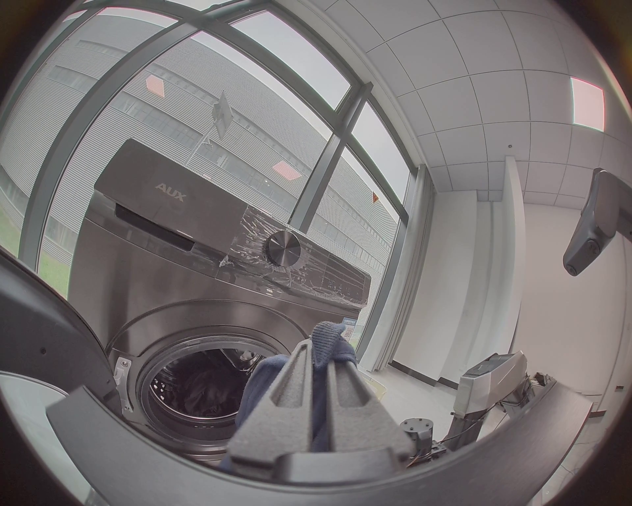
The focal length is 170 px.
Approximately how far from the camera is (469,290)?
178.4 centimetres

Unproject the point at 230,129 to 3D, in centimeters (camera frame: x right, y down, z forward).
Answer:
(-51.9, -74.2, 83.3)

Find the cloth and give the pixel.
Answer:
[326,339]

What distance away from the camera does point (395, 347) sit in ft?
6.717

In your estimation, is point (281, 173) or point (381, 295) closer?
point (281, 173)

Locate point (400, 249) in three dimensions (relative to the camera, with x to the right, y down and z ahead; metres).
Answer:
(1.081, -0.036, 2.067)

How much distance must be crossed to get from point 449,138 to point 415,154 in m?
0.590

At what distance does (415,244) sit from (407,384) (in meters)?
1.723

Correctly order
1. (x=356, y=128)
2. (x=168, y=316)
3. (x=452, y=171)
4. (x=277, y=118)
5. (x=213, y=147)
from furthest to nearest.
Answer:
(x=452, y=171), (x=356, y=128), (x=277, y=118), (x=213, y=147), (x=168, y=316)

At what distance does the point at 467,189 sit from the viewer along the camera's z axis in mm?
2105

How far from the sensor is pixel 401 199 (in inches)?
86.59

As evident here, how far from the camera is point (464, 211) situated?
6.905 ft

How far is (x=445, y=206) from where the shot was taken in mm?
2350

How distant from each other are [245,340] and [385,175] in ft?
6.973

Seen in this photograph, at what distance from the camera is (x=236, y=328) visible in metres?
0.257

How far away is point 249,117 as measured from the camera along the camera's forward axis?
0.886 meters

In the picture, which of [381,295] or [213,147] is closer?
[213,147]

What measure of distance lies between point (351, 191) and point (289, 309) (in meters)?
1.413
